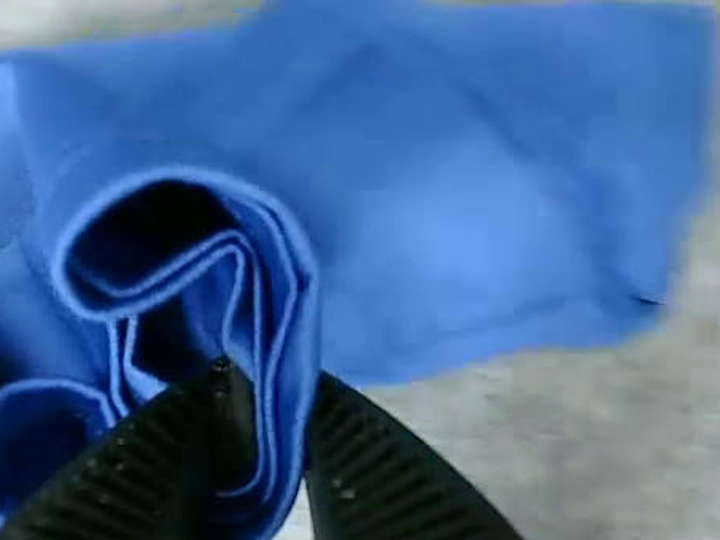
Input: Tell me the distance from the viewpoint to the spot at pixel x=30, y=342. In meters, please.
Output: About 0.153 metres.
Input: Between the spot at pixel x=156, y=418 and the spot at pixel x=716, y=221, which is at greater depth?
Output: The spot at pixel x=716, y=221.
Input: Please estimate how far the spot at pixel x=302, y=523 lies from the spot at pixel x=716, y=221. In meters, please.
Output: About 0.158 metres.
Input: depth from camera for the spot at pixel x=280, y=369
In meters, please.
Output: About 0.119 metres.
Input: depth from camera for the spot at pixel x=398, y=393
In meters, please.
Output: About 0.229 metres.
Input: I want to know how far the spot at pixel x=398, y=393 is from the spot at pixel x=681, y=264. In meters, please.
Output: About 0.091 metres.
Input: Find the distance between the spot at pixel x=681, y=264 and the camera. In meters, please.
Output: About 0.221 metres.
